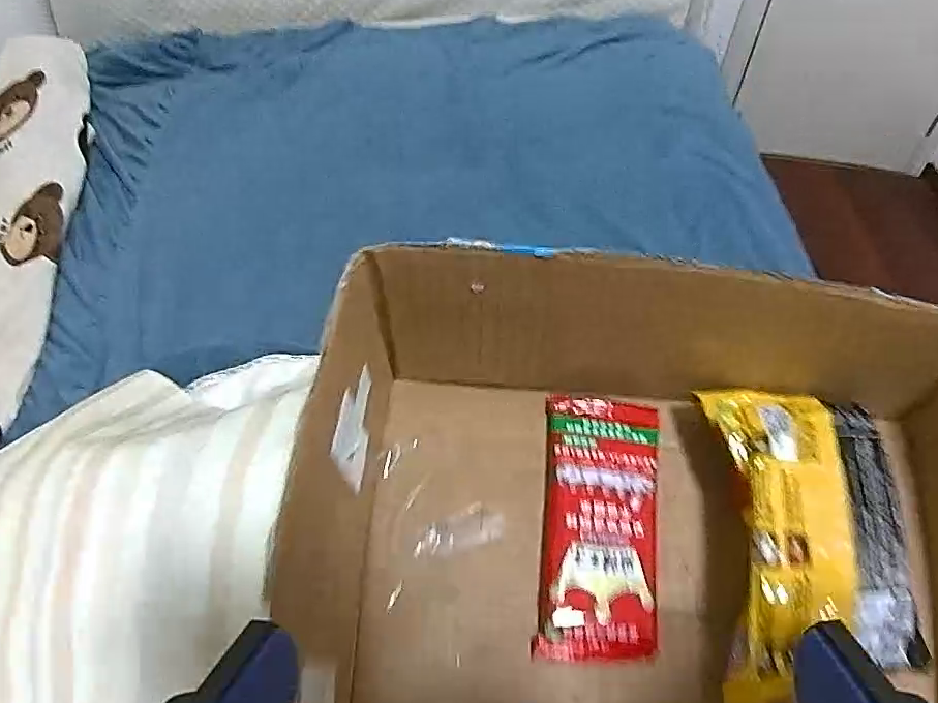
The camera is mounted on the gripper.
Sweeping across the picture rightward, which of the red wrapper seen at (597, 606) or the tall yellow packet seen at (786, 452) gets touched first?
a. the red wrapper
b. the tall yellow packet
a
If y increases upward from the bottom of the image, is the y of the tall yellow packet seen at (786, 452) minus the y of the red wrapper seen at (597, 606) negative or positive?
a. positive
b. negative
a
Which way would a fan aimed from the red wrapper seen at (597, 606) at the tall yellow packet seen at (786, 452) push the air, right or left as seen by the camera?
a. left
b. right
b
